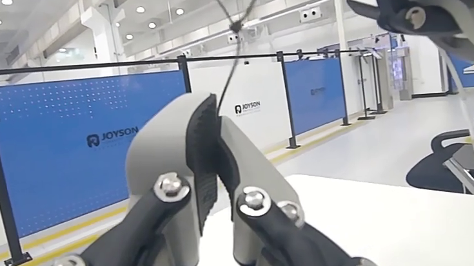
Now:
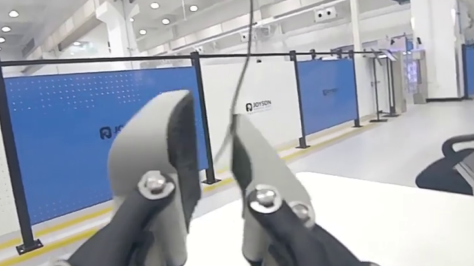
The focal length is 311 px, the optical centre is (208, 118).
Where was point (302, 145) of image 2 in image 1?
[293, 145]
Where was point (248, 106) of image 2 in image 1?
[237, 108]
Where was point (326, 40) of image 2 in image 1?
[312, 40]
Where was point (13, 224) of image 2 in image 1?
[0, 238]
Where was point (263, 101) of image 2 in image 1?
[252, 102]
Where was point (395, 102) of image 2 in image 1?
[381, 99]
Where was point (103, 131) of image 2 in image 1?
[90, 138]
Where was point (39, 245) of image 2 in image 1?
[28, 258]
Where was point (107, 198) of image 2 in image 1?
[97, 206]
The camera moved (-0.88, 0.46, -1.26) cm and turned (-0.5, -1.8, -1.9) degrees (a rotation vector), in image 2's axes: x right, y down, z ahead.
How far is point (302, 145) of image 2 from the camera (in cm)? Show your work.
In image 1: (293, 145)
Lens distortion: small
With the camera's turn undone = (293, 145) rotated by (0.5, 1.8, 1.9) degrees = (303, 145)
Shift in x = 303 - 302 = 1 px, too small to triangulate
Estimated depth ≈ 348.7 cm
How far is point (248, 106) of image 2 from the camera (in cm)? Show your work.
In image 1: (237, 108)
Lens distortion: small
With the camera's turn undone = (237, 108) rotated by (0.5, 1.8, 1.9) degrees = (247, 106)
Shift in x = 247 - 248 = -1 px, too small to triangulate
Estimated depth ≈ 307.8 cm
